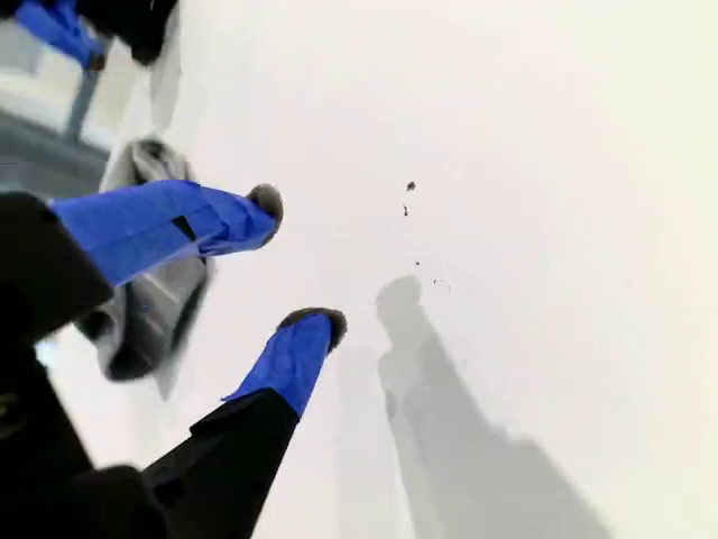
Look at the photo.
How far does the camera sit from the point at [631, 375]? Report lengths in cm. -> 10 cm.
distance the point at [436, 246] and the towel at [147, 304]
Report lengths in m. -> 0.24 m.
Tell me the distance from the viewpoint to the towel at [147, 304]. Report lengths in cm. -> 33 cm.
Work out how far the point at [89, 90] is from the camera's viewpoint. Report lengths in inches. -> 82 in.
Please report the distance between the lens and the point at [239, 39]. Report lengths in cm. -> 40 cm.
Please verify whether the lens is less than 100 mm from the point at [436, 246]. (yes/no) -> No.
